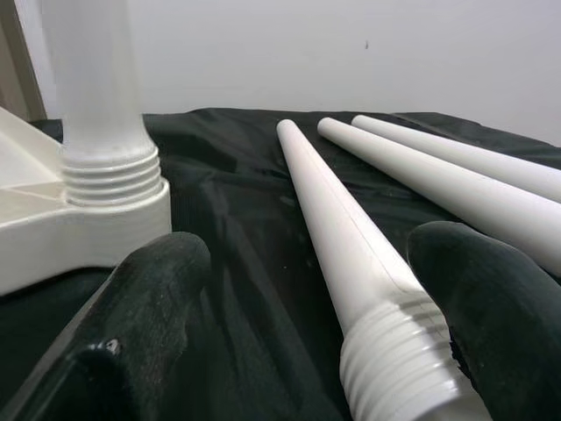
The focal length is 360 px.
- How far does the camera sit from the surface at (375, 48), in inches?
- 23.6 inches
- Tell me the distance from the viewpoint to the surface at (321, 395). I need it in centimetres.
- 12.3 centimetres
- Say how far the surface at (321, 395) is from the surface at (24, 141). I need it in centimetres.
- 31.7 centimetres
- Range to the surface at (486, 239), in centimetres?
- 7.7 centimetres
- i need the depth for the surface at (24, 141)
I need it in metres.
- 0.300 metres
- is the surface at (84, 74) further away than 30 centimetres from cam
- no
